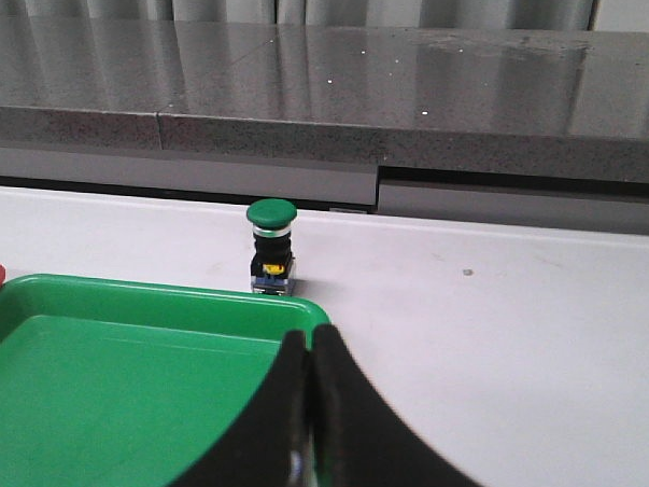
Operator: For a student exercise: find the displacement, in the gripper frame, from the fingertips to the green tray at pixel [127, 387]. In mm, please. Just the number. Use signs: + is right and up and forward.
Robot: (-119, -148, +185)
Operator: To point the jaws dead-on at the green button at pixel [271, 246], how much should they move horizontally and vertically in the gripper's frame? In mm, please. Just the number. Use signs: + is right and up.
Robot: (-30, -85)
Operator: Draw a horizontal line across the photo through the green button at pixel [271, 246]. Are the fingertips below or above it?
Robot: below
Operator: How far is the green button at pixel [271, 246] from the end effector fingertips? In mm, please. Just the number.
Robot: 283
